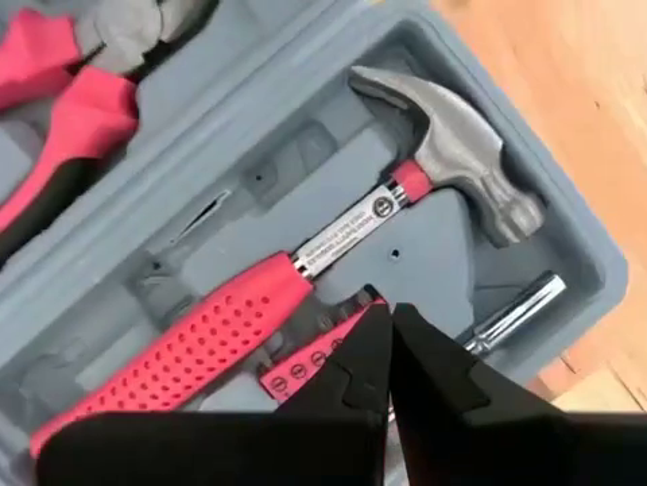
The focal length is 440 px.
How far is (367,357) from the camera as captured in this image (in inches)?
2.94

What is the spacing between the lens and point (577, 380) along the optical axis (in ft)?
0.53

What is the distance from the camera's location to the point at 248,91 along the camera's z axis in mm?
135

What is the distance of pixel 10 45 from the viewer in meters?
0.14

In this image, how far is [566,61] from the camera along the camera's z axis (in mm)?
151

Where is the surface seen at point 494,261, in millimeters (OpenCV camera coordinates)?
(57, 6, 143)

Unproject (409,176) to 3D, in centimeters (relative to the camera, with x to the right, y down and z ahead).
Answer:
(2.7, -2.1, 13.8)

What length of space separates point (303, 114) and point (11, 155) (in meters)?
0.09

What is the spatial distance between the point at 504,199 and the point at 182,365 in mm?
115

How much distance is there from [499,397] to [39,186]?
0.463ft

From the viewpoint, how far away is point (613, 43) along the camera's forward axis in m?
0.15

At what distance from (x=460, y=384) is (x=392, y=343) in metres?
0.02

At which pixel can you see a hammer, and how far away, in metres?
(450, 141), 0.136 metres

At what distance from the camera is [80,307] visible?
0.474 ft

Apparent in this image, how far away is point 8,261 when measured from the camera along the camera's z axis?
145 mm
